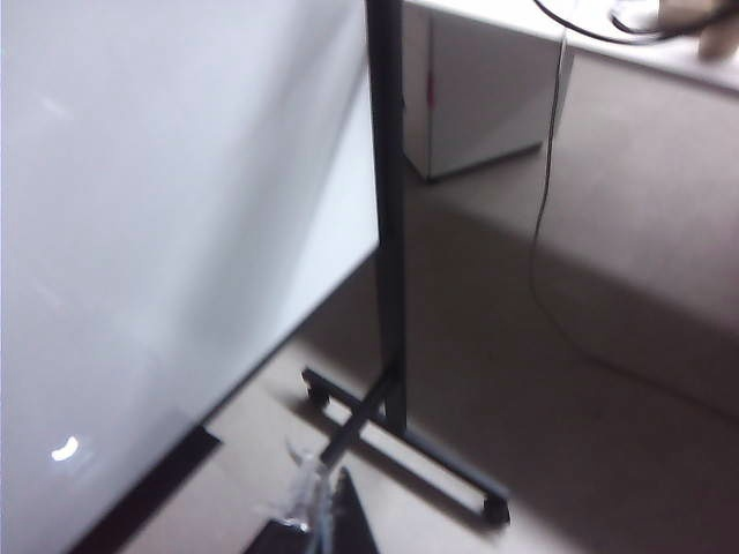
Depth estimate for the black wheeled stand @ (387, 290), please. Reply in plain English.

From the viewpoint of this photo, the black wheeled stand @ (387, 290) is 77.6cm away.

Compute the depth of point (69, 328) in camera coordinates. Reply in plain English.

In this image, the depth of point (69, 328) is roughly 35.3cm.

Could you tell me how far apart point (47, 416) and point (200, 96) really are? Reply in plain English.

The Euclidean distance from point (47, 416) to point (200, 96) measures 24.7cm.

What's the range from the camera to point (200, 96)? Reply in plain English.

From the viewpoint of this photo, point (200, 96) is 36.6cm away.

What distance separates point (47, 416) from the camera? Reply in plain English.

Looking through the camera, point (47, 416) is about 36.7cm away.

